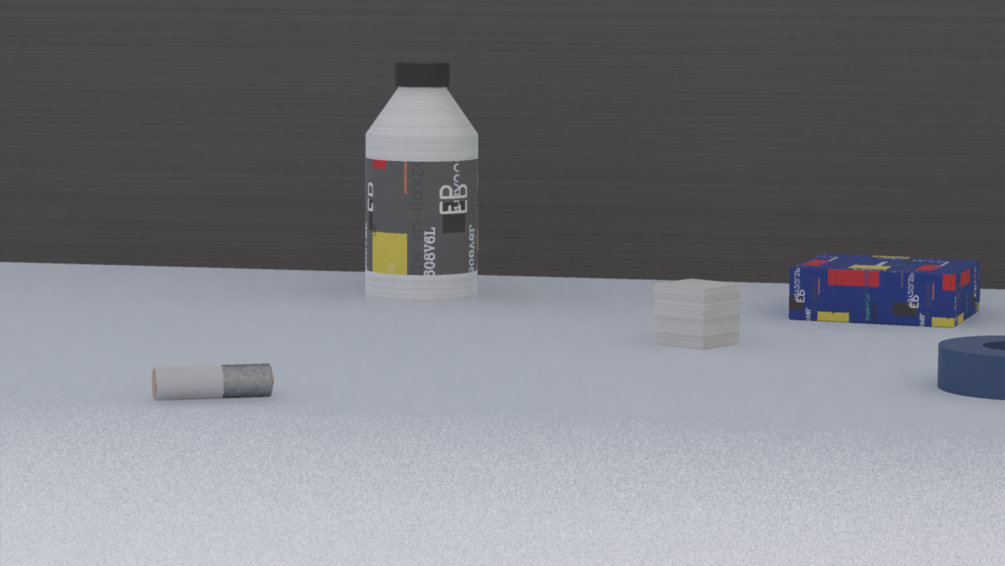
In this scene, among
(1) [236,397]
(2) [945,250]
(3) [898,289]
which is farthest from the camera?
(2) [945,250]

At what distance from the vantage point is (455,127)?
156.0 cm

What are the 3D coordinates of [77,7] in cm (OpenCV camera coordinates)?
(-27.5, -17.8, 186.1)

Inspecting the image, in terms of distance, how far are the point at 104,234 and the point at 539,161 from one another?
0.957 ft

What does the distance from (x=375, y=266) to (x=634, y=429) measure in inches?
17.21

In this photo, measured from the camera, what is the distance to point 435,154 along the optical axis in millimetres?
1552

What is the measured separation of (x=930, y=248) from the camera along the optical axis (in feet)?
5.869

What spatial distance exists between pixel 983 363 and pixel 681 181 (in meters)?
0.583

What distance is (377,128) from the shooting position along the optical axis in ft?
5.133

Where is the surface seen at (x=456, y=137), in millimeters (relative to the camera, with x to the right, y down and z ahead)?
(-25, -79, 1557)

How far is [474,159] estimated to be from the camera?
5.158 ft

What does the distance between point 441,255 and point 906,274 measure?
0.835 feet

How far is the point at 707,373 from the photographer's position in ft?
4.303

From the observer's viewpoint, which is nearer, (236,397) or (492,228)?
(236,397)

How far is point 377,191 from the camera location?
1564 millimetres

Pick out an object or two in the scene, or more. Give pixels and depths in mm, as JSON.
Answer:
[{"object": "cube", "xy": [696, 314], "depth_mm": 1386}, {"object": "battery", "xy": [212, 381], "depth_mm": 1218}]

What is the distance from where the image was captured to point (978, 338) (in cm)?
129.4

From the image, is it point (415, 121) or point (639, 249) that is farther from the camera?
point (639, 249)
